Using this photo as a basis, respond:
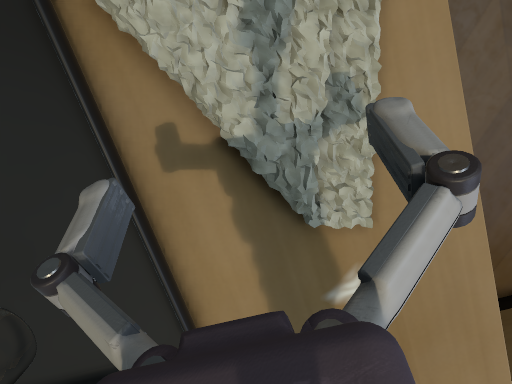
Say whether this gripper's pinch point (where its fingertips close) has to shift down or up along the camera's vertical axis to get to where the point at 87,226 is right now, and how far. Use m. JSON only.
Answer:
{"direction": "down", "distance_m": 0.022}

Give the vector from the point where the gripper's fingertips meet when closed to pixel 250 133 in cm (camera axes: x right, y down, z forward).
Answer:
(0.2, -2.2, 7.7)

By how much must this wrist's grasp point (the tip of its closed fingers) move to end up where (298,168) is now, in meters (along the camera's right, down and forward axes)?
(0.030, -0.002, 0.082)

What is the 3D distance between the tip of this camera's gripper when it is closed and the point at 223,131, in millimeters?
85

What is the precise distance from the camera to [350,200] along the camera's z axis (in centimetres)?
23.0

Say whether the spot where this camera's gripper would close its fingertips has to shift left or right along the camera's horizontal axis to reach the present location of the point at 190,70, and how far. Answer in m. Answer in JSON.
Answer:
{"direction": "left", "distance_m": 0.030}

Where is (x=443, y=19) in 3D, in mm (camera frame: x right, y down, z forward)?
(104, -96, 201)

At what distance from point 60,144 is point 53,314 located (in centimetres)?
13.1

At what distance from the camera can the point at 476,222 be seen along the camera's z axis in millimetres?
235

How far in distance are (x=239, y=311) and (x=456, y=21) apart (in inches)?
36.44

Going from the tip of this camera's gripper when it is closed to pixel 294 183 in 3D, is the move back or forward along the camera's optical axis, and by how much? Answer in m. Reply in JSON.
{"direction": "forward", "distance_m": 0.083}

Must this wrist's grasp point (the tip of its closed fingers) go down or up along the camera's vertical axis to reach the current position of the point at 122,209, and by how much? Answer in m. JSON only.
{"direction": "down", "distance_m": 0.018}

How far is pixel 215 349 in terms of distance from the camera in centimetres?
6.2

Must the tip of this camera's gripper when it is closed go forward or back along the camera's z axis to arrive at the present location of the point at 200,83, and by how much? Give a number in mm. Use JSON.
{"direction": "forward", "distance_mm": 71}

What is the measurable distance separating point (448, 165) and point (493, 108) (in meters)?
1.028

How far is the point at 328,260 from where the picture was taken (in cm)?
24.8

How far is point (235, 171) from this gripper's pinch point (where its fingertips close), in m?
0.105

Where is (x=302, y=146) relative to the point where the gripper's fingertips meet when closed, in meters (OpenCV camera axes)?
(0.032, -0.015, 0.081)

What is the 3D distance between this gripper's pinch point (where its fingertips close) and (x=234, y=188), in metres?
0.108

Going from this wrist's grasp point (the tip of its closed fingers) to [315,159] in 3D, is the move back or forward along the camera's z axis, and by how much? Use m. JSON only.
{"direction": "forward", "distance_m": 0.081}
